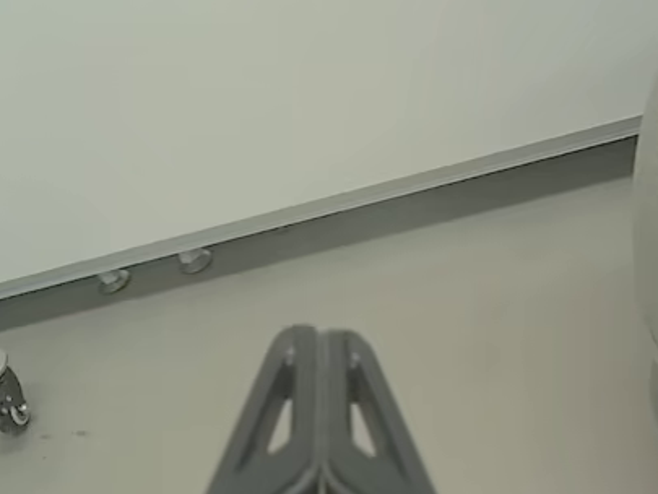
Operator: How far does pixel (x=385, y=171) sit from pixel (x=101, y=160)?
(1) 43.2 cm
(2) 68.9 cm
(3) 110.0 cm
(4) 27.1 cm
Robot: (4)
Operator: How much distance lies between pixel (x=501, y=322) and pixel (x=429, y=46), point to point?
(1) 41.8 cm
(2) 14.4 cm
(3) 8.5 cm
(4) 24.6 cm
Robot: (4)
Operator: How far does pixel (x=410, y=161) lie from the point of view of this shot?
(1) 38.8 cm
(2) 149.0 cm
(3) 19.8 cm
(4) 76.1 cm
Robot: (4)
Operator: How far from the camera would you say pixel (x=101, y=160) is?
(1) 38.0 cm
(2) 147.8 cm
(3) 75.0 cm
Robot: (3)
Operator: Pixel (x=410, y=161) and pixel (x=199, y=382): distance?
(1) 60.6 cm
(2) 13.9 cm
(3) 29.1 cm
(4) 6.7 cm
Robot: (3)
